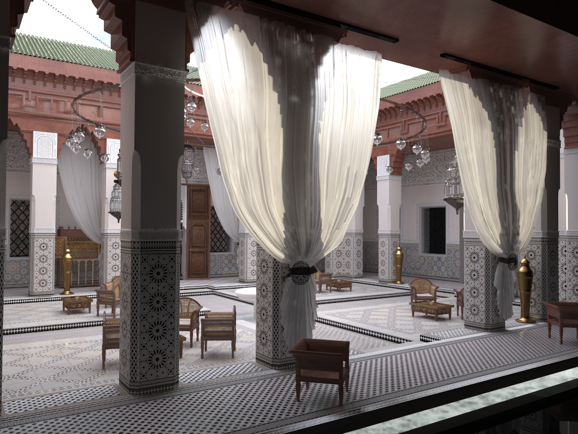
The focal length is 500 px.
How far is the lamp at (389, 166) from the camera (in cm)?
575.4
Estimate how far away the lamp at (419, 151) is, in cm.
513.7
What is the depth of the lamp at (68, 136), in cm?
402.5
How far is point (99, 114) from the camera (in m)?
3.518
